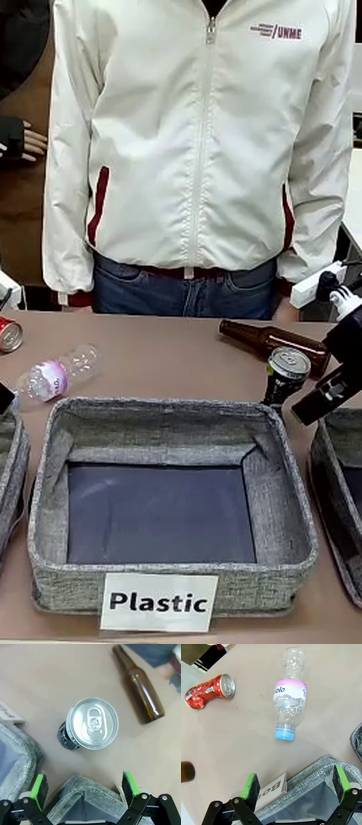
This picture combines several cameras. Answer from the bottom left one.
distance camera the dark can @ (90, 724)
No need to be exact. Spell it out.

Fourteen centimetres.

Estimate, in the real 3D scene, the distance from the dark can @ (90, 724) to the point at (109, 720). No need to be exact. Spell it out.

Two centimetres.

distance camera the point at (109, 720)
No need to be exact. Spell it out.

Fourteen centimetres.

How far does the point at (154, 697) sit from the point at (92, 672)? No need to be exact. Spell it out.

Fifteen centimetres.

